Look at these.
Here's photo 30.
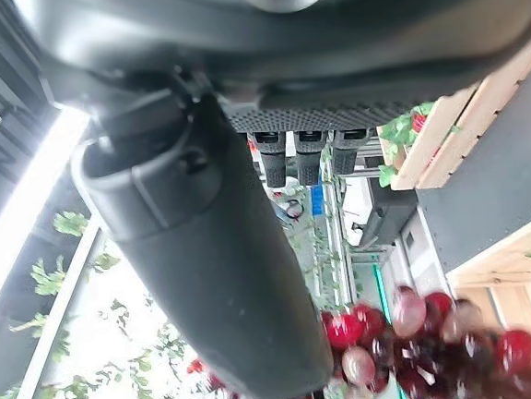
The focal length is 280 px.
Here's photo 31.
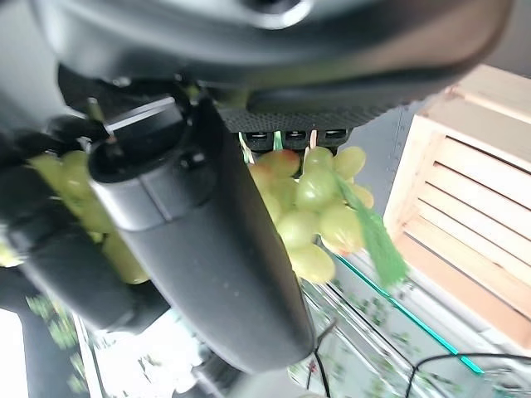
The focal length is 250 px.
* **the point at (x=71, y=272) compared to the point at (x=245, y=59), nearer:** The point at (x=245, y=59).
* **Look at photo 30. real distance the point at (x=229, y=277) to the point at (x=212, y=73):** 4.4 cm.
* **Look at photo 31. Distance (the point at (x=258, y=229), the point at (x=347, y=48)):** 4.7 cm.
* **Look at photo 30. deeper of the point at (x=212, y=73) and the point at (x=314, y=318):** The point at (x=314, y=318).
